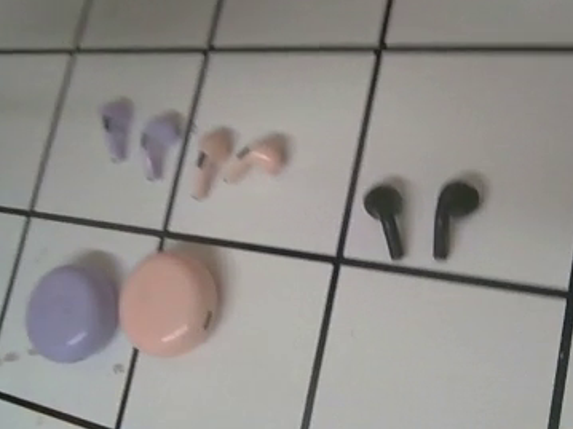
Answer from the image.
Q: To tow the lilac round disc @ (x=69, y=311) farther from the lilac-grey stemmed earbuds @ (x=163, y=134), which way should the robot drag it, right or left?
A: Left.
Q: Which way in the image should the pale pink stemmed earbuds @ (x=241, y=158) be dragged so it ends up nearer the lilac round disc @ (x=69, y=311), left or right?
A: Left.
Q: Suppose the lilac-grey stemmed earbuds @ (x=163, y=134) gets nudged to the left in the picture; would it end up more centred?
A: No.
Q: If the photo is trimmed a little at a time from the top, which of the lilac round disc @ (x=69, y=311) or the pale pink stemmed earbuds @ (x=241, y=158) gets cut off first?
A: The pale pink stemmed earbuds.
